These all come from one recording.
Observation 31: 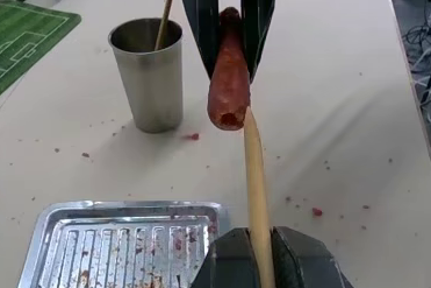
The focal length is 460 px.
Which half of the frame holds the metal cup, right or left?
left
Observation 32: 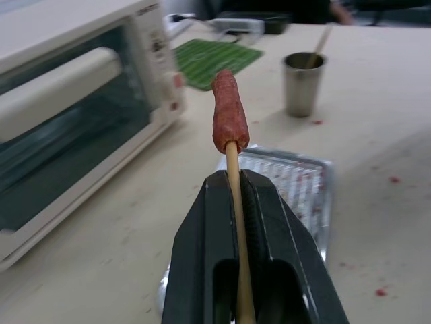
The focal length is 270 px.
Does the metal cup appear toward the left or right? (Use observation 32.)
right
